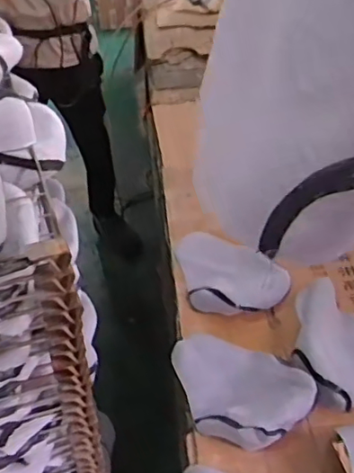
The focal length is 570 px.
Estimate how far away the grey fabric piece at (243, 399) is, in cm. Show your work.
Edge pixels: (171, 352), (315, 402)
True size ≈ 27.6 cm
Size in pixels = √((315 - 171)² + (402 - 352)²) = 152 px
Distance = focal length × true size / size in pixels = 570 × 27.6 / 152 = 103.5 cm
